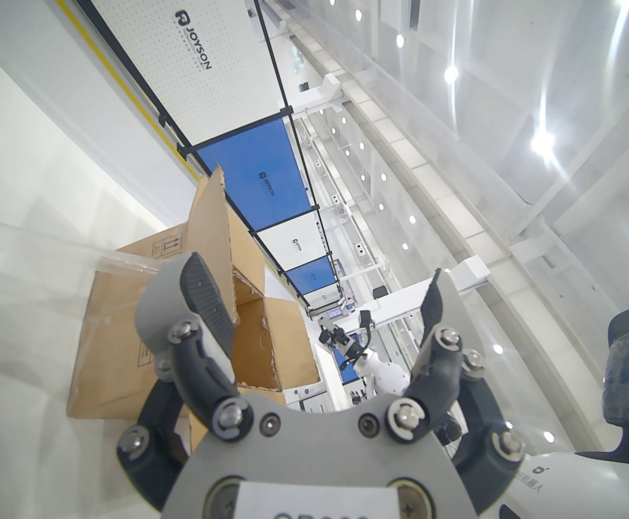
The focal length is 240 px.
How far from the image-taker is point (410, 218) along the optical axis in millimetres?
6156

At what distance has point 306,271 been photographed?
4868 millimetres

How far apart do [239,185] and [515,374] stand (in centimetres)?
626.4

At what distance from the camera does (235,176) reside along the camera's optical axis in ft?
8.781

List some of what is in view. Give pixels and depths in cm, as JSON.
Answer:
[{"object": "box", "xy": [113, 315], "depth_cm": 30.0}]

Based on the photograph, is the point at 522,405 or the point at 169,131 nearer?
the point at 169,131

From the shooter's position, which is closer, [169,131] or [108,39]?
[108,39]

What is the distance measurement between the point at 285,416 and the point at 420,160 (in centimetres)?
661.0

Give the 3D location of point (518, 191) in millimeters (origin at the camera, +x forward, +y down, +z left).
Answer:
(4122, -1248, -3636)

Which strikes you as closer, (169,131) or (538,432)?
(169,131)

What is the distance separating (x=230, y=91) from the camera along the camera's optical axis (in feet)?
6.516

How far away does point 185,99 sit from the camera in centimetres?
193.6

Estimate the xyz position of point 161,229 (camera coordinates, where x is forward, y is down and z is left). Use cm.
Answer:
(55.5, -7.4, 38.2)

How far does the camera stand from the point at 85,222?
36.2 centimetres

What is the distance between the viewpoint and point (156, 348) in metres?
0.081

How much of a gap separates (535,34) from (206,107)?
14.697 ft

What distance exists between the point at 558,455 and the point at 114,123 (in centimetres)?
236.7

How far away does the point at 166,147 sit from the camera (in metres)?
2.006
